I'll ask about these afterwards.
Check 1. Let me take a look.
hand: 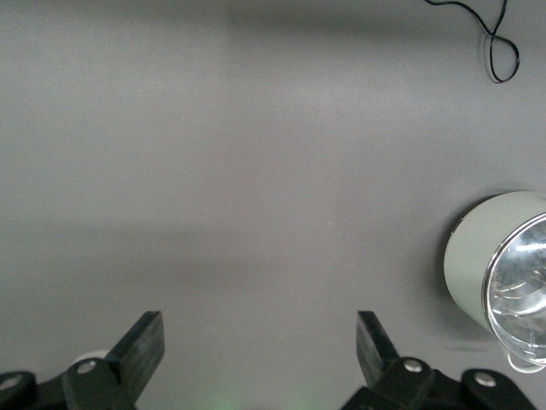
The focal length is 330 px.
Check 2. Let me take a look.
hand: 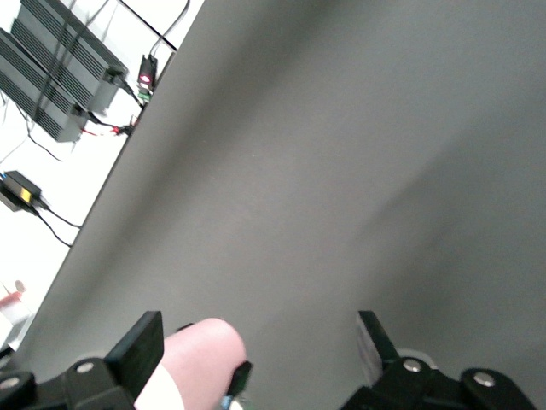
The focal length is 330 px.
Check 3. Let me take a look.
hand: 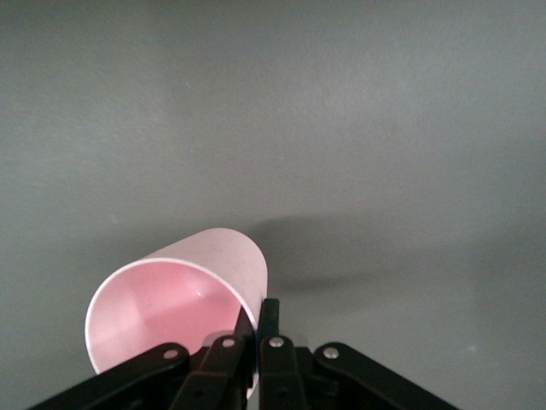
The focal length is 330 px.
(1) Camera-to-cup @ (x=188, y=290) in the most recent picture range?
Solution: approx. 21.4 centimeters
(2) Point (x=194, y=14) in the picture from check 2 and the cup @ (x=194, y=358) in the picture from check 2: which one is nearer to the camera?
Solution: the cup @ (x=194, y=358) in the picture from check 2
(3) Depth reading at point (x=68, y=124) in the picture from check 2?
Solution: approx. 70.4 centimeters
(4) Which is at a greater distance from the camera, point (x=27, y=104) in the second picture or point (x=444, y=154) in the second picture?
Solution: point (x=27, y=104) in the second picture
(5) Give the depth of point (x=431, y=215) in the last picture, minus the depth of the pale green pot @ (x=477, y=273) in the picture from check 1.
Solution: -25.2 centimeters
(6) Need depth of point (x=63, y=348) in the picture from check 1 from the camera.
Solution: approx. 62.5 centimeters
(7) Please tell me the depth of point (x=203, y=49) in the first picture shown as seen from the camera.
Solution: approx. 52.7 centimeters
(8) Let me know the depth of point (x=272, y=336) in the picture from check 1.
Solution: approx. 62.8 centimeters
